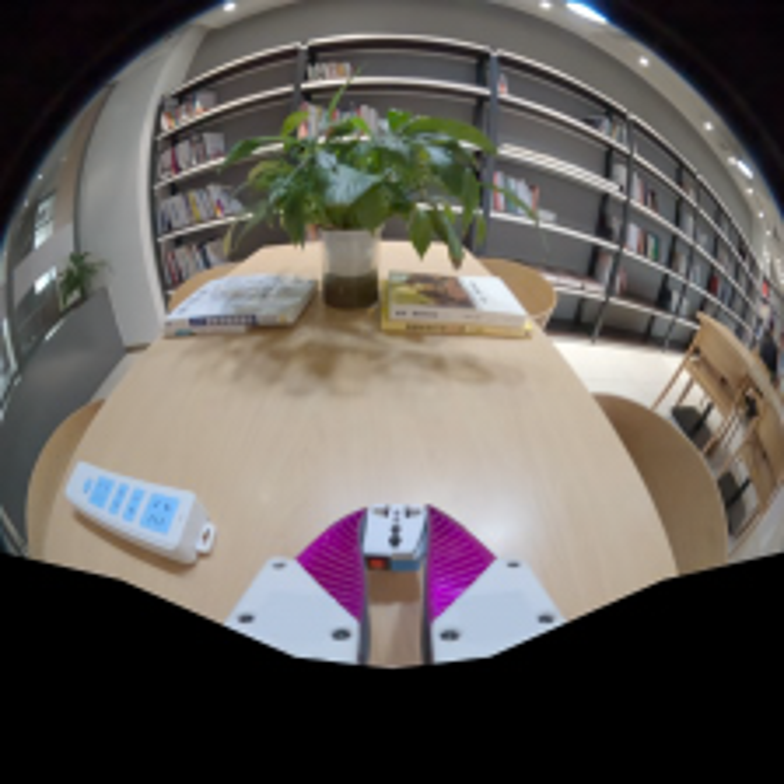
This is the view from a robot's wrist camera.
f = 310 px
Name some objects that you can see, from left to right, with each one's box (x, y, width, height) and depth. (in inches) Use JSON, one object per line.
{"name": "stacked book", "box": [158, 186, 87, 48], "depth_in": 54.1}
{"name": "stacked book", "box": [161, 238, 67, 49], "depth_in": 64.0}
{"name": "stacked book", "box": [164, 273, 151, 63], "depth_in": 17.2}
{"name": "wooden chair", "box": [168, 262, 66, 50], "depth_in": 28.6}
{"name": "white power strip", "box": [224, 556, 140, 109], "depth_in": 2.7}
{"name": "stacked book", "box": [382, 270, 150, 66], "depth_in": 16.3}
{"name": "wooden chair", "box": [480, 259, 76, 70], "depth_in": 30.1}

